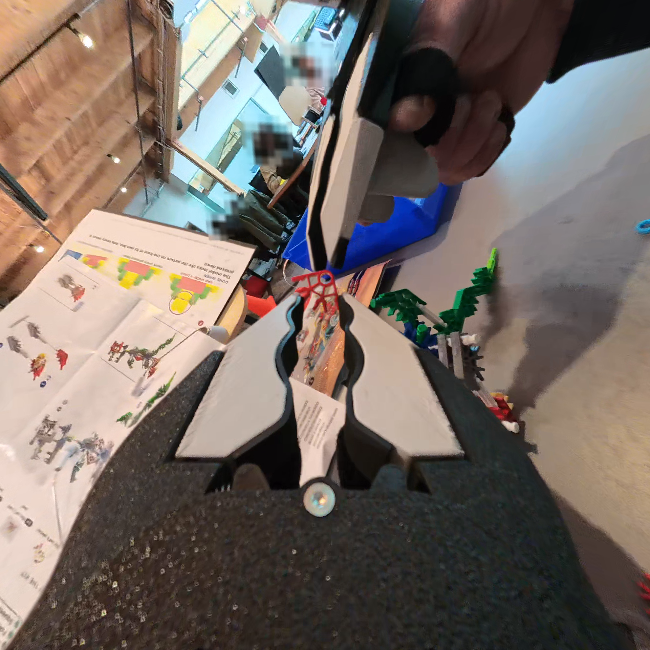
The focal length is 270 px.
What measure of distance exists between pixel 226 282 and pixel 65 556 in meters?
0.283

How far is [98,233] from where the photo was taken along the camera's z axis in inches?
14.67

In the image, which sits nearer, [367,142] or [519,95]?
[367,142]

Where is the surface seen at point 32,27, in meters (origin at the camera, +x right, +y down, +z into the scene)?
(-2.652, -2.698, 2.474)

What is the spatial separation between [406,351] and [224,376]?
60mm

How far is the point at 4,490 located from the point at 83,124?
20.317 ft

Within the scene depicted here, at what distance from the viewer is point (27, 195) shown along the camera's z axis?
3351 millimetres

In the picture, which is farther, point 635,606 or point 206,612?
point 635,606

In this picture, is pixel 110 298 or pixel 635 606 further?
pixel 110 298

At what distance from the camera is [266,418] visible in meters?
0.071

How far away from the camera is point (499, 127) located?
16.8 cm

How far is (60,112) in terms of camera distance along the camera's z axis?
11.418ft

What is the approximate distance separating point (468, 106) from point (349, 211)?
0.339 feet

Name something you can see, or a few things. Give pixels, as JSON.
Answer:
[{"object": "small red fan-shaped connector", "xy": [318, 286]}]

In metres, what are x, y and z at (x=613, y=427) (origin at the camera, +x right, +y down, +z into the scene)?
(0.154, 0.055, 0.146)

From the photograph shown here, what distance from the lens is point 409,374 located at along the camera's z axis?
0.084 m

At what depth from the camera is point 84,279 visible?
336mm

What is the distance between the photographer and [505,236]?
0.265 metres
